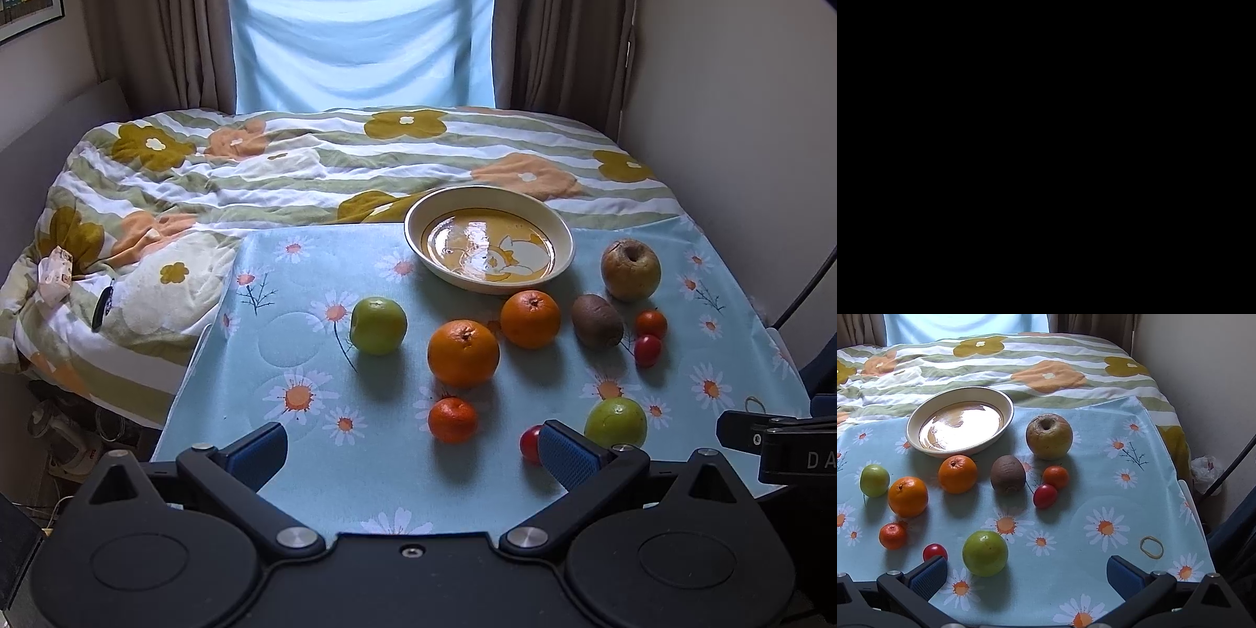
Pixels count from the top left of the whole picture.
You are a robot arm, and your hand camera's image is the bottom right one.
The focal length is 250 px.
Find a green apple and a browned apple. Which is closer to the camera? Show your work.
Green apple: pixel (984, 553), depth ≈ 26.1 cm
Browned apple: pixel (1049, 436), depth ≈ 34.9 cm
Depths: 26.1 < 34.9
Answer: green apple
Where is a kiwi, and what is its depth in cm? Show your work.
Pixel: (1008, 474)
Endpoints: (990, 479), (1024, 470)
Size in pixels = sqrt((1024 - 990)^2 + (479 - 470)^2) = 35 px
Actual size ≈ 4.9 cm
Depth = focal length * actual size / size in pixels = 250 * 4.9 / 35 = 35.0 cm
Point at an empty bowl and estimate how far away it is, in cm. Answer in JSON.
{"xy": [912, 427], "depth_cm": 41.7}
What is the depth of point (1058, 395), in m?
0.807
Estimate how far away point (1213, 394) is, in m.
0.675
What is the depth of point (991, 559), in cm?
26.2
